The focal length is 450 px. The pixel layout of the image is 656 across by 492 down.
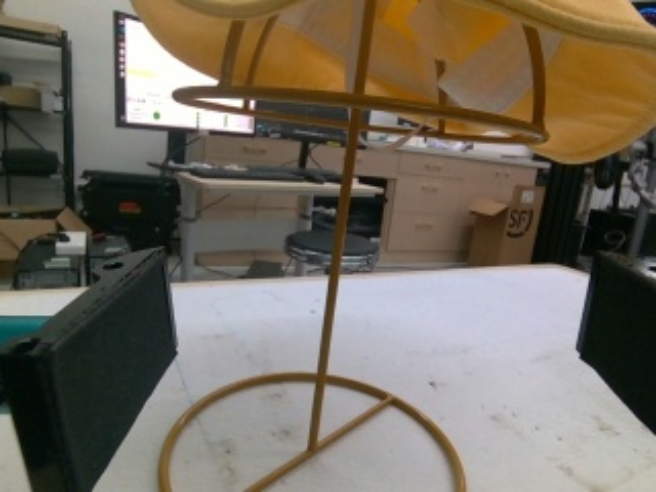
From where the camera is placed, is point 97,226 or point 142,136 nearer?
point 97,226

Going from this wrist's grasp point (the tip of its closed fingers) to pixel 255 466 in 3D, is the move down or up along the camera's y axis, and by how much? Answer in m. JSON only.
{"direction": "down", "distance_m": 0.108}

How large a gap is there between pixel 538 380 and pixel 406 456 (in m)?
0.161

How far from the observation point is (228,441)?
25.0 centimetres

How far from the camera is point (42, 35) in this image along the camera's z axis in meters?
2.493

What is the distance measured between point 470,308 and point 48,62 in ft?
10.467

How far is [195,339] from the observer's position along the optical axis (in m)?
0.368

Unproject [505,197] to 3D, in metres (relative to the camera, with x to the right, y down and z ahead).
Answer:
(1.403, -0.381, 3.499)

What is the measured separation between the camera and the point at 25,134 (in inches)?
110.64

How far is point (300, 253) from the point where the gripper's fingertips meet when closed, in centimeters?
129.2

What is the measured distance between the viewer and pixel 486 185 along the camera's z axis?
11.195 ft

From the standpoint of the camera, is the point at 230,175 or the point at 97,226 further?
the point at 97,226

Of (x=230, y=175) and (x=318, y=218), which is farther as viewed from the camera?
(x=318, y=218)

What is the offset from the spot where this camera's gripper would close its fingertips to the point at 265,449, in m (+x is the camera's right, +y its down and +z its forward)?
(-0.045, 0.106, 0.133)

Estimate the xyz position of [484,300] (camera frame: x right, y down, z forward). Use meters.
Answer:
(0.193, 0.067, 0.545)

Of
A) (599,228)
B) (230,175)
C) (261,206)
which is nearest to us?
(230,175)

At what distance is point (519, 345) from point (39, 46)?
3297mm

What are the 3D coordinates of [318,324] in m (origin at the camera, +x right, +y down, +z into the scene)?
(-0.009, 0.075, 0.421)

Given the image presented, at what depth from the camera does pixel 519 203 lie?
10.121 ft

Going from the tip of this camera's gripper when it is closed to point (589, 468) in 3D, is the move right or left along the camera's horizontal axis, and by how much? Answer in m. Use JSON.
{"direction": "right", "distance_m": 0.142}

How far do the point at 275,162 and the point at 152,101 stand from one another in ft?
3.931

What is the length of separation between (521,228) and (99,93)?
298.7cm

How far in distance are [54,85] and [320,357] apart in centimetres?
326.8

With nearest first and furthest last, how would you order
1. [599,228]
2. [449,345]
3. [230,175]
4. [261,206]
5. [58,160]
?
[449,345], [230,175], [261,206], [58,160], [599,228]

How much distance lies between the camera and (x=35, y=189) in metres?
2.836

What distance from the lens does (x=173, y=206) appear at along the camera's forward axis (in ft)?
8.797

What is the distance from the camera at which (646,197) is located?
132.92 inches
